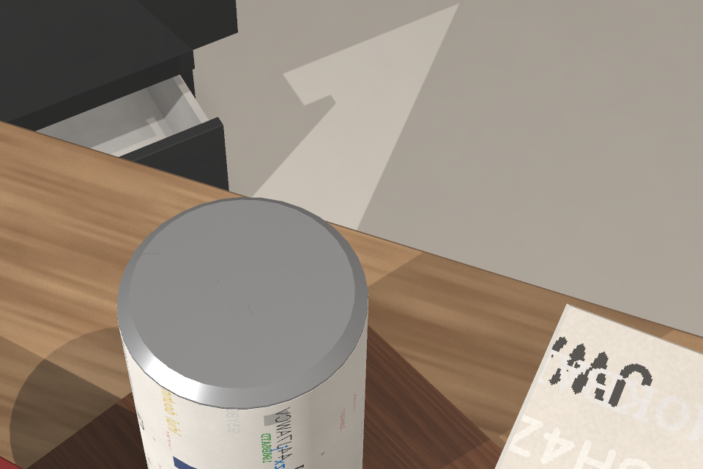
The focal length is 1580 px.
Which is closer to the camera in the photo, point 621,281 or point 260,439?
point 260,439

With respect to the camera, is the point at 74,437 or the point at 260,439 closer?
the point at 260,439

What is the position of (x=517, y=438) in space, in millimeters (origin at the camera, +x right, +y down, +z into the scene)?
(26, 32, 248)

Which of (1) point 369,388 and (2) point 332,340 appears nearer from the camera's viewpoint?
(2) point 332,340

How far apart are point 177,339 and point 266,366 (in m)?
0.027

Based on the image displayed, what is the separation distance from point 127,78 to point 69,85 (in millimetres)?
205

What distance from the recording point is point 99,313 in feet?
1.933

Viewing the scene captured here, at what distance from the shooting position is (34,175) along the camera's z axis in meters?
0.626

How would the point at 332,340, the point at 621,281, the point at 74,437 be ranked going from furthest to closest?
the point at 621,281, the point at 74,437, the point at 332,340

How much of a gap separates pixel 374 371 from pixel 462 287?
0.167 ft

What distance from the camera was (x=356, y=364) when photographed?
0.466 meters

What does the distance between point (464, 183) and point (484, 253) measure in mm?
92

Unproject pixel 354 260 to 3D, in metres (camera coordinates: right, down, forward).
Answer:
(0.001, 0.008, 0.471)

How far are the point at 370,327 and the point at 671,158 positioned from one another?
1173mm

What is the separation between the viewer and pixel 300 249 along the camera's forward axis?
0.470 meters

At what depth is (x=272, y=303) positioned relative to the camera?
0.459 m

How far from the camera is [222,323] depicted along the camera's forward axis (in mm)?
455

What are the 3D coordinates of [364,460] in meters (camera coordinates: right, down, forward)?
(0.004, 0.079, 0.553)

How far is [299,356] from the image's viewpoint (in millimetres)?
449

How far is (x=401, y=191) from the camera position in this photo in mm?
1671

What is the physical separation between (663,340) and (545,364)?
0.066 feet

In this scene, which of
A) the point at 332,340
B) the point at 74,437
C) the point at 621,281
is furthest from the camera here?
the point at 621,281

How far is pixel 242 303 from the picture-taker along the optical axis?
0.459 meters
